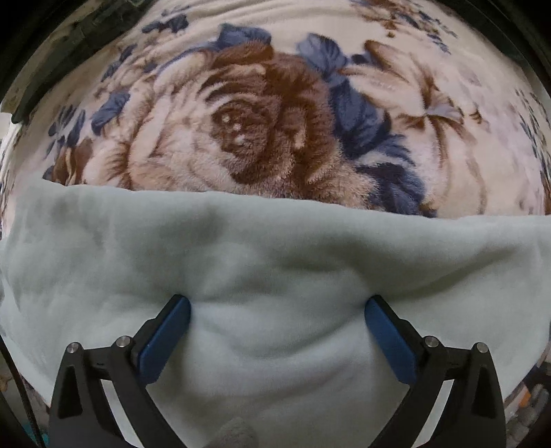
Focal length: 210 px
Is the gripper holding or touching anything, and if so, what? Its fingertips are pressing into the pale mint-grey fabric.
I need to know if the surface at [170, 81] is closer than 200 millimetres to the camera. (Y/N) Y
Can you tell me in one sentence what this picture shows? A two-fingered gripper with blue pads is pressed against a pale, soft piece of fabric lying on a plush floral blanket.
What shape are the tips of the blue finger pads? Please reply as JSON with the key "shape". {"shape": "rounded"}
